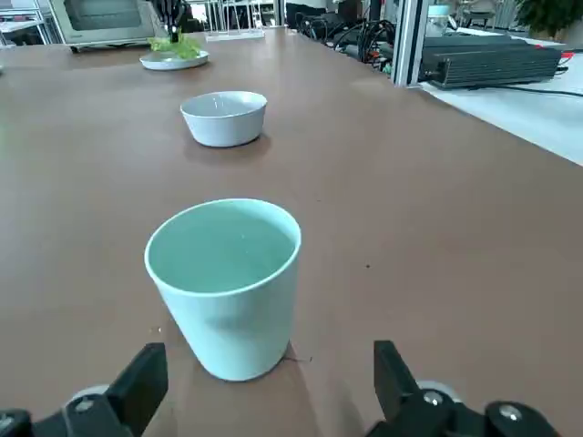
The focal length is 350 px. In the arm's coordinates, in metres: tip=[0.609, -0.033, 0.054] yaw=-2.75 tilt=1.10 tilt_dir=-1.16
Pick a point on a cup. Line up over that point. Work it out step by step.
Cup: at (221, 259)
Spot straight below the gripper: (279, 408)
Gap right in the picture ≈ -0.037 m
Gap up in the picture ≈ 0.072 m
Picture right, in the arm's axes = (cos(yaw), sin(yaw)) = (cos(-2.75), sin(-2.75)) = (-0.924, -0.382)
Picture up, in the arm's axes = (-sin(yaw), cos(yaw)) = (0.382, -0.924)
Move = gap right × picture right + gap up × picture up = -0.037 × (-0.924, -0.382) + 0.072 × (0.382, -0.924) = (0.062, -0.052) m
Target = tip + move = (0.609, -0.033) + (0.062, -0.052) = (0.671, -0.085) m
Distance to move = √(0.062² + (-0.052)²) = 0.081 m
Already lined up (within 0.02 m)? 0.081 ≥ 0.02, so no
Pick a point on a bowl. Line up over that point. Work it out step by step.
Bowl: at (225, 118)
Spot straight below the gripper: (279, 408)
Gap right in the picture ≈ -0.076 m
Gap up in the picture ≈ 0.337 m
Picture right, in the arm's axes = (cos(yaw), sin(yaw)) = (cos(-2.75), sin(-2.75)) = (-0.924, -0.382)
Picture up, in the arm's axes = (-sin(yaw), cos(yaw)) = (0.382, -0.924)
Move = gap right × picture right + gap up × picture up = -0.076 × (-0.924, -0.382) + 0.337 × (0.382, -0.924) = (0.199, -0.282) m
Target = tip + move = (0.609, -0.033) + (0.199, -0.282) = (0.808, -0.315) m
Distance to move = √(0.199² + (-0.282)²) = 0.345 m
Already lined up (within 0.02 m)? 0.345 ≥ 0.02, so no
